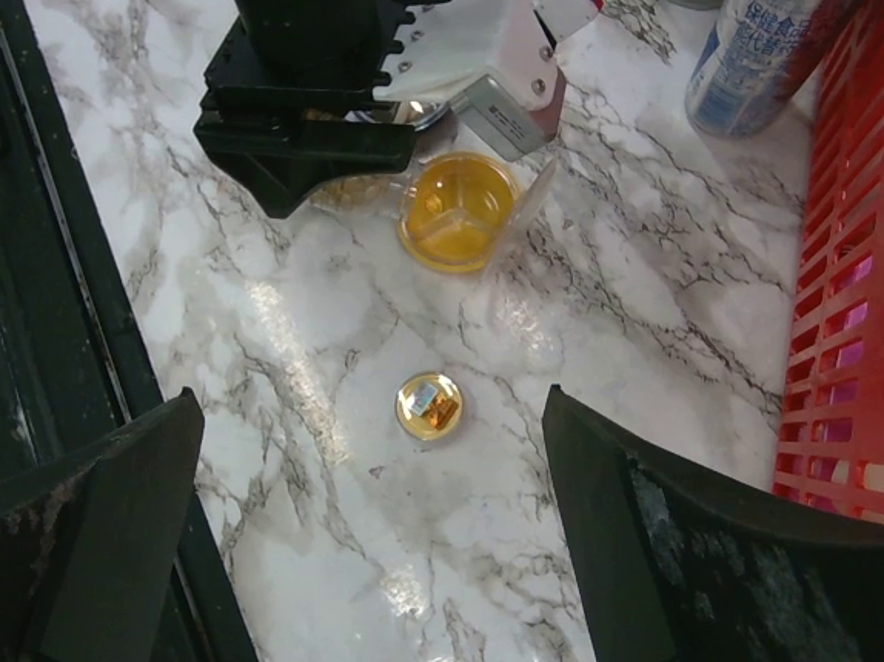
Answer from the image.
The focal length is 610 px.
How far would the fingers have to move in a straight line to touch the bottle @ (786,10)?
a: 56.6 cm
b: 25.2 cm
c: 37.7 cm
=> b: 25.2 cm
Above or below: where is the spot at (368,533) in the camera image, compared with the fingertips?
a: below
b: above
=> a: below
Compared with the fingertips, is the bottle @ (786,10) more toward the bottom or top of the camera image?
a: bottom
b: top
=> b: top
